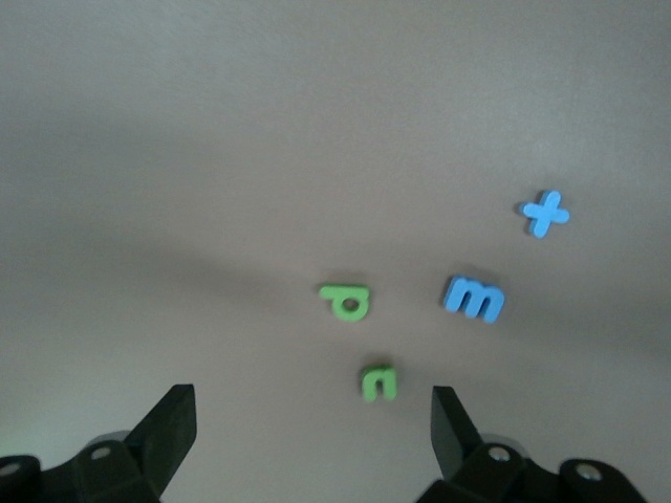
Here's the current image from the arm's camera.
Sweeping your eyes across from the right edge, would the small blue cross-shaped letter at pixel (x=543, y=214) be seen after or before the midpoint?
1) before
2) after

1

If the arm picks up the small blue cross-shaped letter at pixel (x=543, y=214) and sets it down on the small green letter at pixel (x=341, y=296), is its sideways motion in the image rightward?
1) no
2) yes

1

Turn the image upside down: which of the small green letter at pixel (x=341, y=296) or the small blue cross-shaped letter at pixel (x=543, y=214) would now appear lower?
1) the small blue cross-shaped letter
2) the small green letter

1

